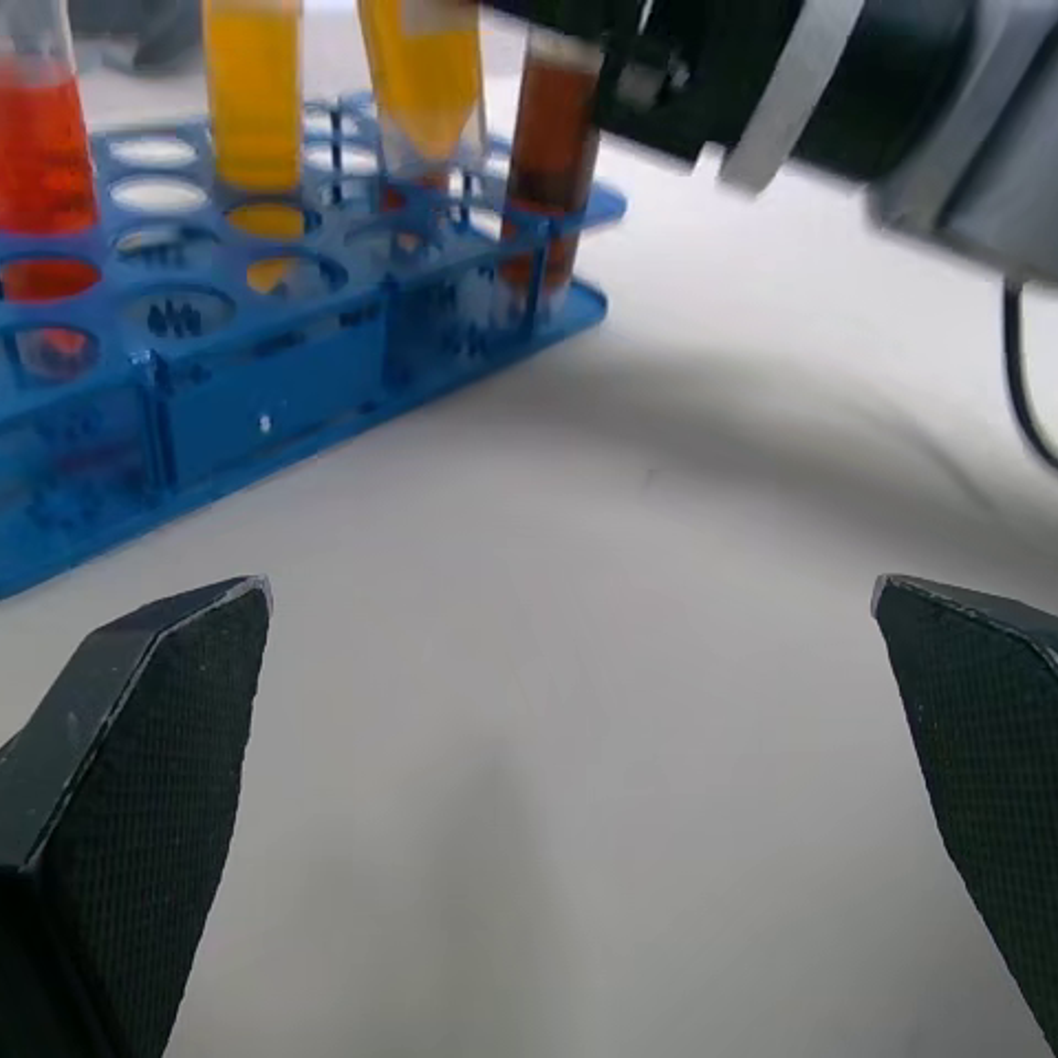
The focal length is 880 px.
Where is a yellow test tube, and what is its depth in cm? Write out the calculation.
Position in the image: (422, 42)
Opposite edges: (374, 91), (482, 83)
Span in the image = sqrt((482 - 374)**2 + (91 - 83)**2) = 108 px
Physical span ~ 2.8 cm
Depth = focal length * physical span / span in the image = 880 * 2.8 / 108 = 22.8 cm
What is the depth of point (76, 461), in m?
0.220
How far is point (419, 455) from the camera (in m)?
0.255
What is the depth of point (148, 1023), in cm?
6.8
